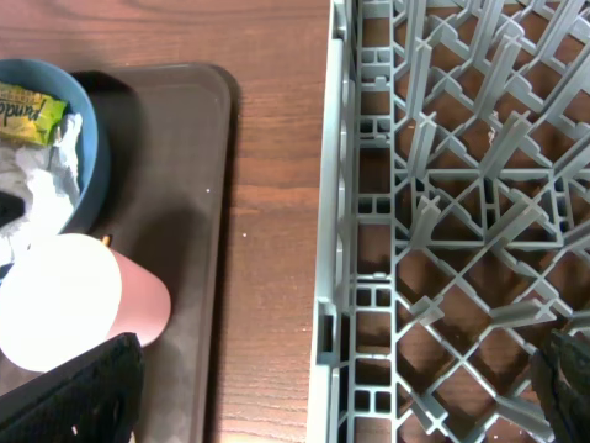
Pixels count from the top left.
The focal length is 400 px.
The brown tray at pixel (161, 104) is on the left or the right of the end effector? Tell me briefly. Left for the brown tray.
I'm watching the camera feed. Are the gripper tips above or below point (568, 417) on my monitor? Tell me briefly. The gripper tips appear above point (568, 417) in the image.
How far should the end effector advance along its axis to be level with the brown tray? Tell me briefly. Close to 11.7in.
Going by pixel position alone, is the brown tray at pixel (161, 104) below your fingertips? No.
